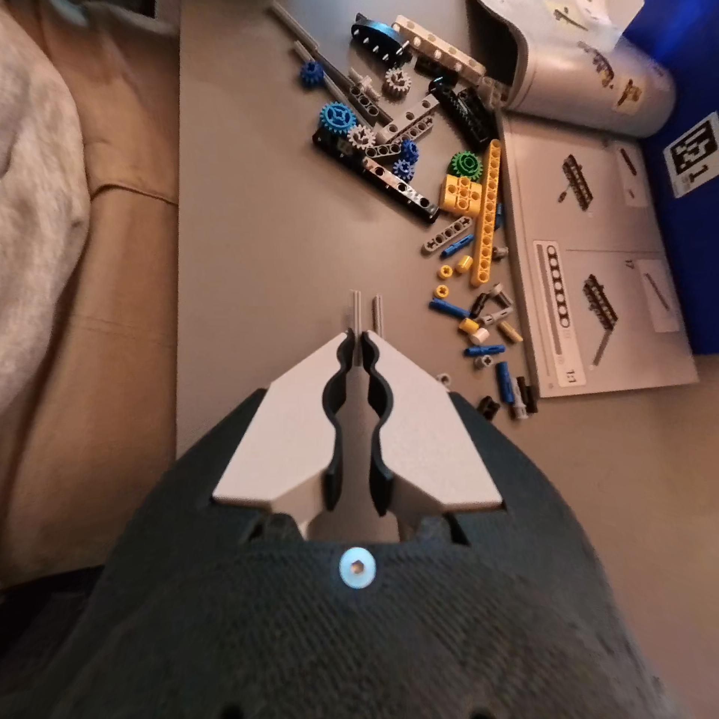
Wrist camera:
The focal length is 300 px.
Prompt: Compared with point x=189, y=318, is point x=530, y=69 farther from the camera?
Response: yes

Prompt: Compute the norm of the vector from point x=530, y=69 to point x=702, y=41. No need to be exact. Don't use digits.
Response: thirteen centimetres

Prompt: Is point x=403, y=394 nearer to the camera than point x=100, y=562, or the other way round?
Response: point x=403, y=394

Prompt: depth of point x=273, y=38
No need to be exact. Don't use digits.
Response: nineteen centimetres

